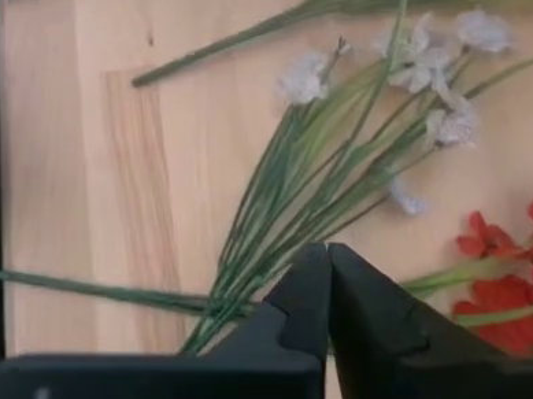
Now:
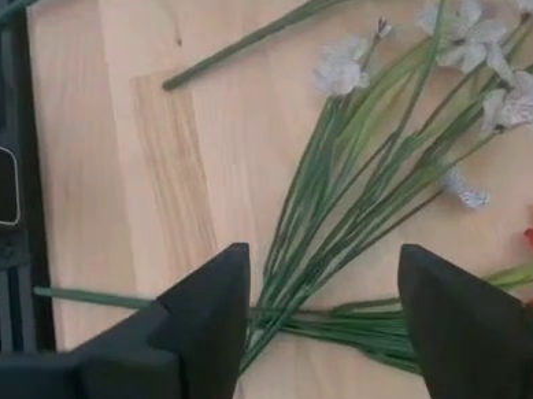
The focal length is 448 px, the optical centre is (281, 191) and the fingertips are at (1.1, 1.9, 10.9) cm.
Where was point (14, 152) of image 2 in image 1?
out of view
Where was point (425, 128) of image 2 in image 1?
[374, 139]
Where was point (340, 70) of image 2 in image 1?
[302, 81]
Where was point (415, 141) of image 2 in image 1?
[365, 151]
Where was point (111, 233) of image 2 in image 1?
[70, 221]
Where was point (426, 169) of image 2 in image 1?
[374, 176]
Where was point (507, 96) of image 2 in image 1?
[447, 117]
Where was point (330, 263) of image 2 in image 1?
[282, 258]
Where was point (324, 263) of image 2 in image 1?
[275, 258]
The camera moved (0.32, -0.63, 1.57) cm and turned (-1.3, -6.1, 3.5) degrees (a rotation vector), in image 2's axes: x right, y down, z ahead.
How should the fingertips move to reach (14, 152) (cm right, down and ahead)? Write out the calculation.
Same point in image 1: out of view, so can't triangulate
Depth: about 24.2 cm
Right of the camera: about -14.6 cm
Down from the camera: about -2.1 cm
From the fingertips = (right, down, depth) - fingertips = (-14.6, -2.1, 24.2) - (1.1, 1.9, 10.9) = (-15.7, -4.0, 13.3) cm
Between the fingers? no
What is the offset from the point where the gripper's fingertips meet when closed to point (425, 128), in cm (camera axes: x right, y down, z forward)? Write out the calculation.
Same point in image 1: (374, 139)
Lens distortion: small
Without the rotation = (374, 139) rotated by (1.3, 6.1, -3.5) degrees = (422, 120)
Parallax in y = 120 - 128 = -8 px, too small to triangulate
Depth: about 22.4 cm
Right of the camera = (x - centre x) * depth / focal length = (425 - 281) * 22.4 / 448 = 7.2 cm
Down from the camera = (y - centre y) * depth / focal length = (128 - 191) * 22.4 / 448 = -3.1 cm
From the fingertips = (right, down, depth) - fingertips = (7.2, -3.1, 22.4) - (1.1, 1.9, 10.9) = (6.1, -5.0, 11.5) cm
Between the fingers? no
